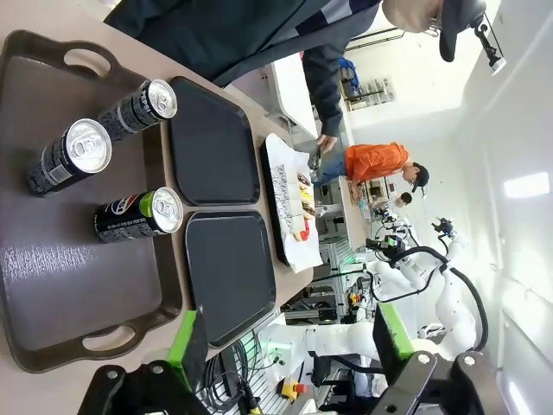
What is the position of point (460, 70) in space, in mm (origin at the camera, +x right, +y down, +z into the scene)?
(2899, -2498, 4104)

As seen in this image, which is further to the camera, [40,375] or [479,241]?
[479,241]

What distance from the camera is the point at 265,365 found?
1.037 m

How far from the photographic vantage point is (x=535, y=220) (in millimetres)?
2708

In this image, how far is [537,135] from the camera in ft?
8.142

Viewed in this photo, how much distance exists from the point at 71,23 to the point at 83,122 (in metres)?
0.252

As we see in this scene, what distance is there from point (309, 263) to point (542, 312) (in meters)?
3.283

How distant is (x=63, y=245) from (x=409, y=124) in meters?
5.390

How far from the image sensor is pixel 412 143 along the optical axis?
4818 millimetres

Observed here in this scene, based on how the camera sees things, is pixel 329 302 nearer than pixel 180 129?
No

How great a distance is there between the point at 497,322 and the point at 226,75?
475.3 cm

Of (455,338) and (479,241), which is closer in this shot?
(455,338)

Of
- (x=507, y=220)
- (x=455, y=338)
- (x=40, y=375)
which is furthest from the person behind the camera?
(x=507, y=220)

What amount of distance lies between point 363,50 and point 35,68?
564.2 centimetres

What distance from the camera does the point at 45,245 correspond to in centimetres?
27.9

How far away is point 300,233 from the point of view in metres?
0.999

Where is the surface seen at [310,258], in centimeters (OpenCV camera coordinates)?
(9.5, 11.8, 105.1)

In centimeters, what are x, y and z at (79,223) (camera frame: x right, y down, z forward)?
(-25.1, 0.0, 32.9)

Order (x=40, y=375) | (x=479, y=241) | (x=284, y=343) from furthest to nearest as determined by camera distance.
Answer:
(x=479, y=241)
(x=284, y=343)
(x=40, y=375)

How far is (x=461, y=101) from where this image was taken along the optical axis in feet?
14.056

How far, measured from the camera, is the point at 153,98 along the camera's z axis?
324 millimetres

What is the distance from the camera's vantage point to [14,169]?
0.809 ft

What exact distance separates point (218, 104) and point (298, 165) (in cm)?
44.7
